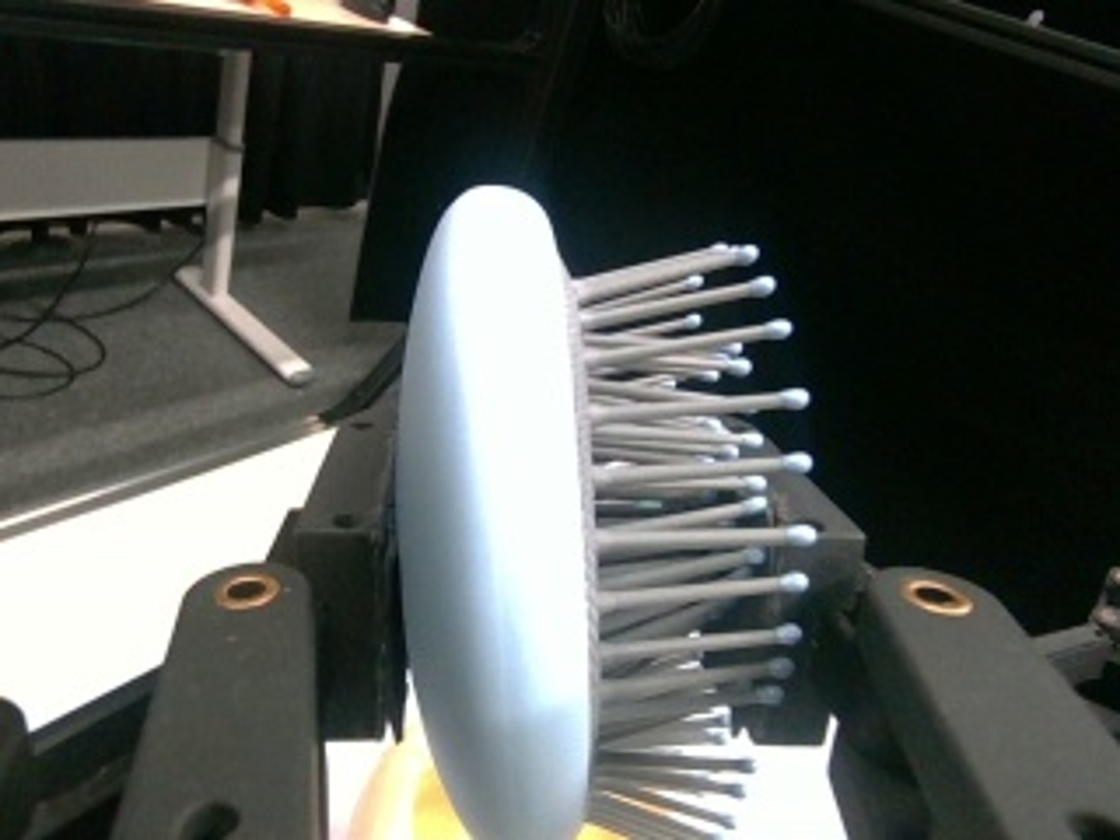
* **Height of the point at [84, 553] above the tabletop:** 0.000 meters
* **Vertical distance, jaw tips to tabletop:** 0.229 meters
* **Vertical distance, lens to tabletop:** 0.291 meters
